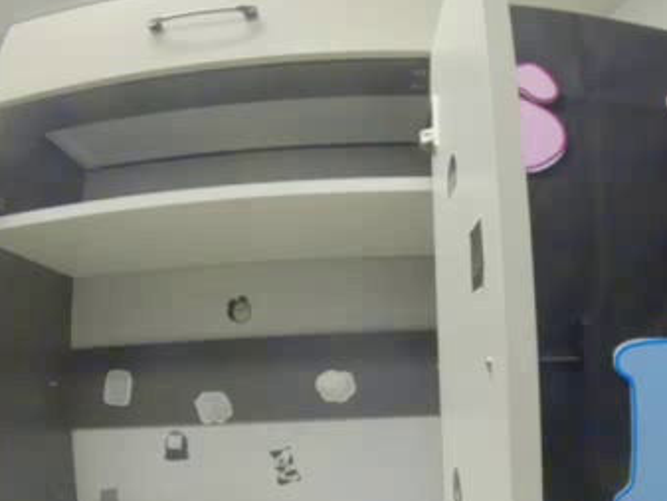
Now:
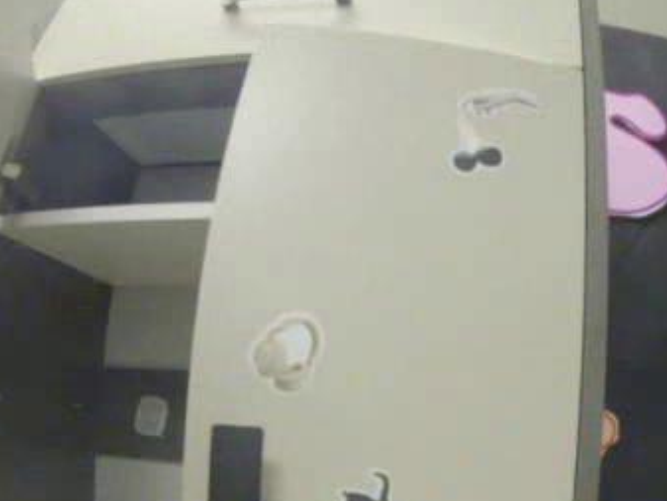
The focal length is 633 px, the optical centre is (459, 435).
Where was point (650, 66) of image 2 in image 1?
[540, 38]
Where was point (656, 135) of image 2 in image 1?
[548, 99]
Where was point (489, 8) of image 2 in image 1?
[373, 8]
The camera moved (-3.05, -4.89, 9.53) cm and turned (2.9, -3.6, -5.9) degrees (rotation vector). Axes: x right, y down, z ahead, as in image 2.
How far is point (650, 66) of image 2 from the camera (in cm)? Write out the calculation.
Match in image 1: (540, 38)
Lens distortion: too large to triangulate
Estimated depth ≈ 77.7 cm
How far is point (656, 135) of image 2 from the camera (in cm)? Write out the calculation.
Match in image 1: (548, 99)
Lens distortion: too large to triangulate
Estimated depth ≈ 77.3 cm
